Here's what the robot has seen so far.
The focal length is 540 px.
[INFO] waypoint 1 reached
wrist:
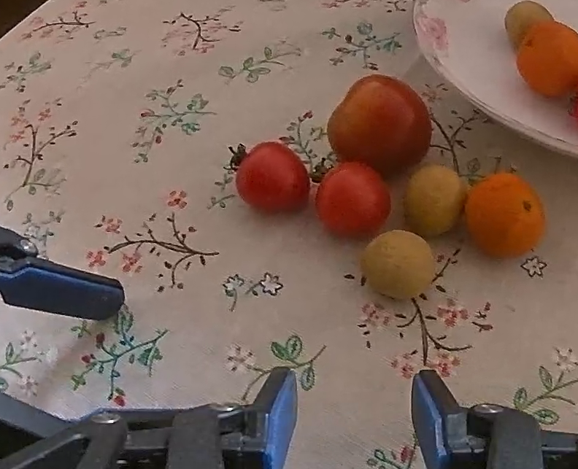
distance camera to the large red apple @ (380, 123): 21.4cm
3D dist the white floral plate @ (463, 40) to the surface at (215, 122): 13.5cm
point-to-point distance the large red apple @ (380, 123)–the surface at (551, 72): 9.0cm
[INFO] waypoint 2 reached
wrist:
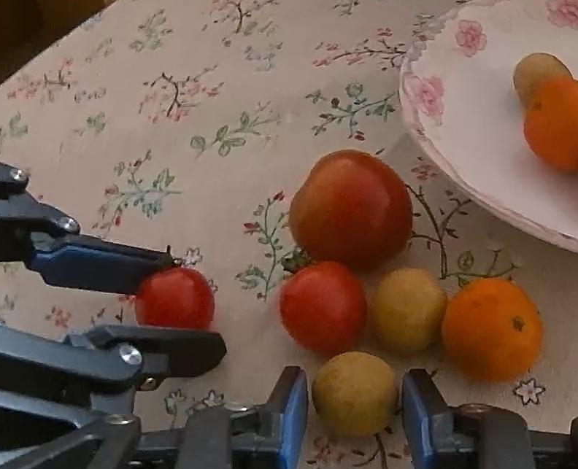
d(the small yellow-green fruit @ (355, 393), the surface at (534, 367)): 6.2cm
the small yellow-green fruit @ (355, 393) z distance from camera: 15.3cm
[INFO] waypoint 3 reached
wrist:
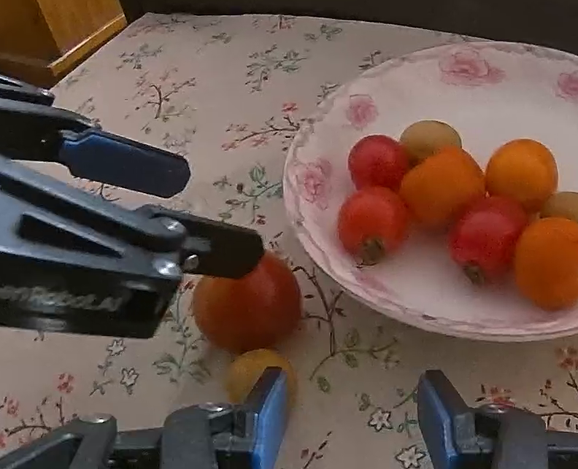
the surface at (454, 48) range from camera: 27.7cm
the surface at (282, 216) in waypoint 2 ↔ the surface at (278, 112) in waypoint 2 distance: 6.7cm
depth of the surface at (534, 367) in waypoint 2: 16.2cm
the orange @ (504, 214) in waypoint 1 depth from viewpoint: 19.0cm
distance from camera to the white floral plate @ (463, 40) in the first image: 26.4cm
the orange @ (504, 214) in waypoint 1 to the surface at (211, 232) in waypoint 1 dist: 12.1cm
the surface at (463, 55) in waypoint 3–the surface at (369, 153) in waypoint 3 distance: 9.5cm
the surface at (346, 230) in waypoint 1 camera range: 21.3cm
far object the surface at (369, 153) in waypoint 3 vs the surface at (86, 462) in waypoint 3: The surface at (369, 153) in waypoint 3
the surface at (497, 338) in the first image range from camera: 18.8cm
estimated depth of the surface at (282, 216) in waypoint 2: 22.8cm
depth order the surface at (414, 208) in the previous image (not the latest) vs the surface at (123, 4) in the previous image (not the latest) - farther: The surface at (123, 4) in the previous image (not the latest)
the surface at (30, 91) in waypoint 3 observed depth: 18.6cm
